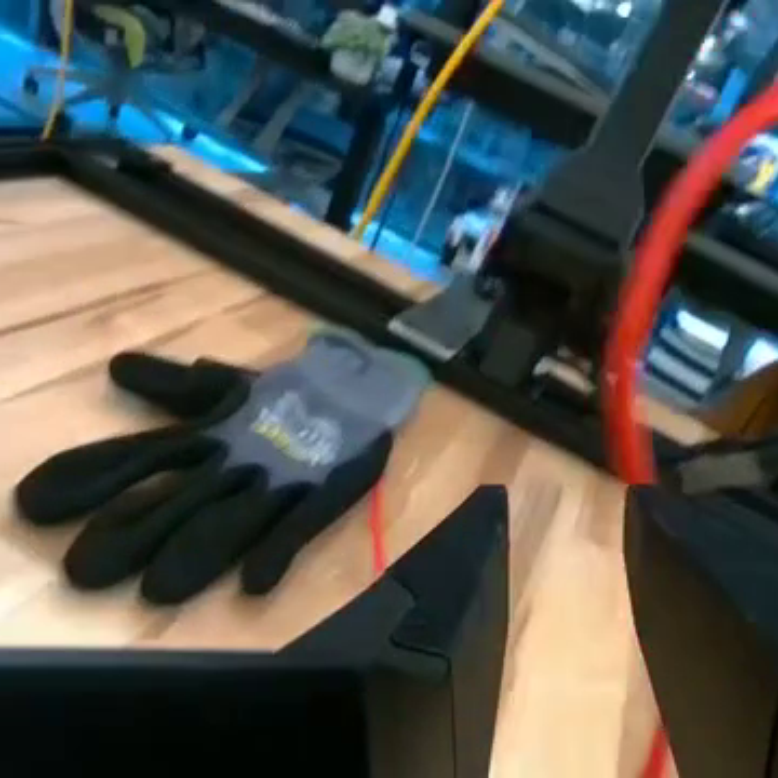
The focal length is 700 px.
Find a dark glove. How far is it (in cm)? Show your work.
Pixel: (208, 493)
Edges: (15, 491), (387, 454)
Size in the image = √((387 − 15)² + (491 − 454)²) = 374 px
Actual size ≈ 16.5 cm
Distance from the camera = focal length × actual size / size in the image = 700 × 16.5 / 374 = 30.9 cm
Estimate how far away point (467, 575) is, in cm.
7.4
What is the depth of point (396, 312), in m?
0.526
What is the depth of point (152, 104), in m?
3.042
